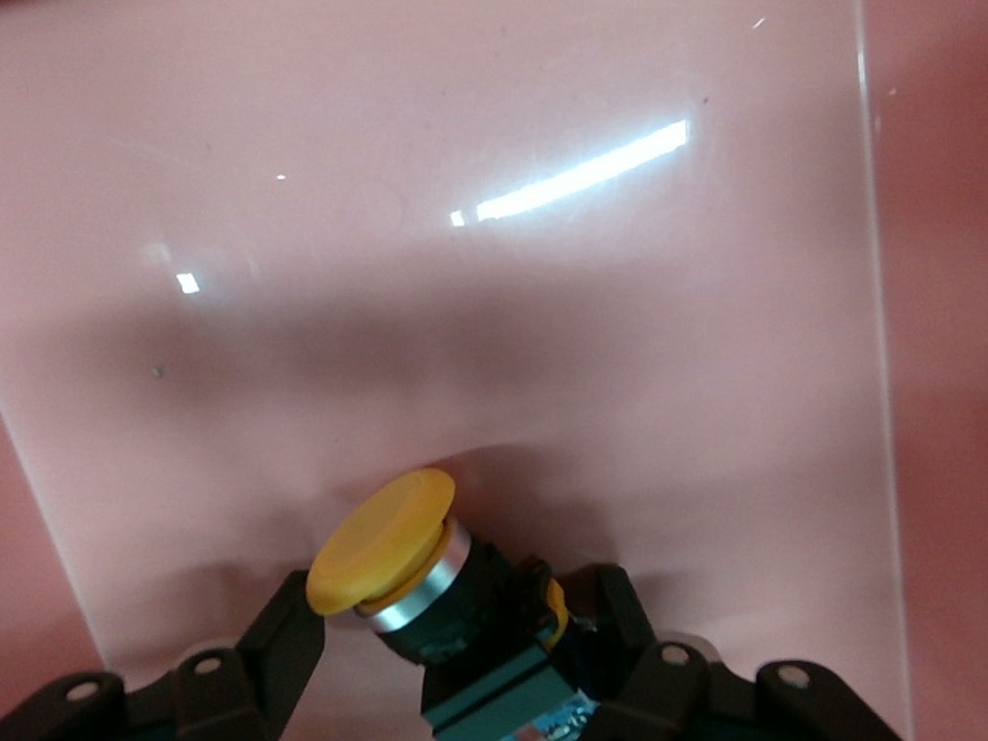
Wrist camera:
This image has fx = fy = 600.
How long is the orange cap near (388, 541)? ~4.0 centimeters.
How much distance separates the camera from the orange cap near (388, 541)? ~12.4 centimeters.
